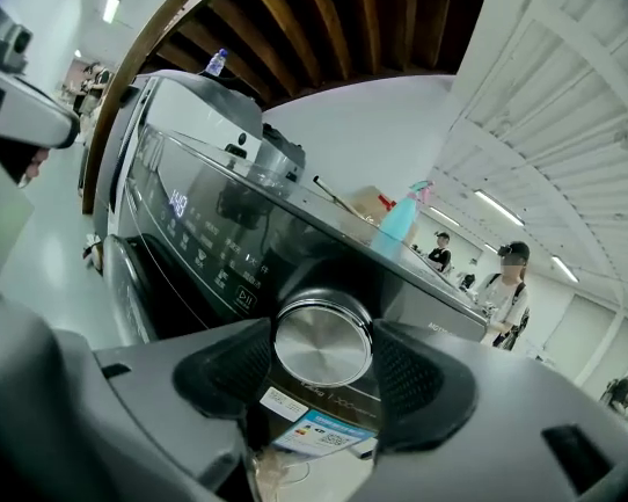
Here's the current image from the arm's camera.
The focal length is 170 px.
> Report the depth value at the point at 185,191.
Approx. 13.8 cm.
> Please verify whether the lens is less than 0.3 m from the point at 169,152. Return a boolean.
True
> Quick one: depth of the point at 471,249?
Approx. 490.6 cm.
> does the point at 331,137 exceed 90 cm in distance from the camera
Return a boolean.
True
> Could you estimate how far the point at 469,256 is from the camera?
Approx. 494.2 cm.
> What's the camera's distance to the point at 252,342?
Approx. 7.7 cm.
